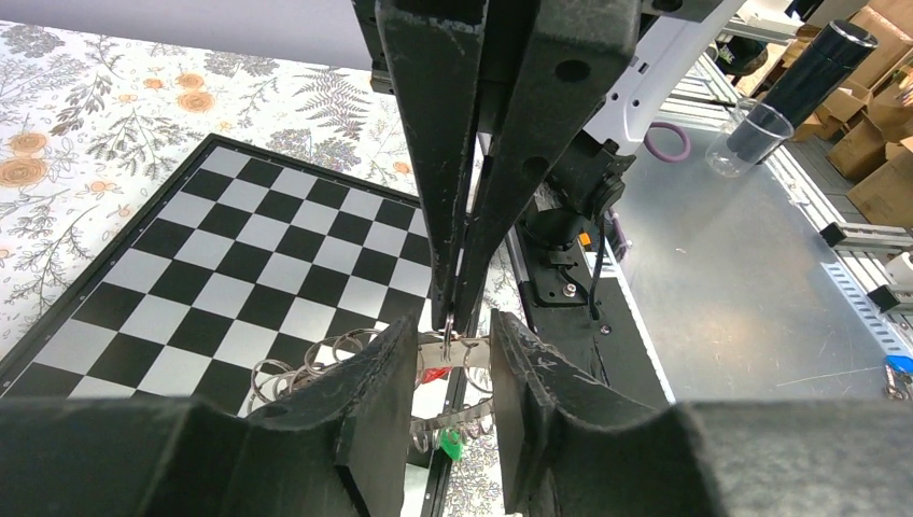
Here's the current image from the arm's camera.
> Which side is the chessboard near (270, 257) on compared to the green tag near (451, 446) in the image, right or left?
left
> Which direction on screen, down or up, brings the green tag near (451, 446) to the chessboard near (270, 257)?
up
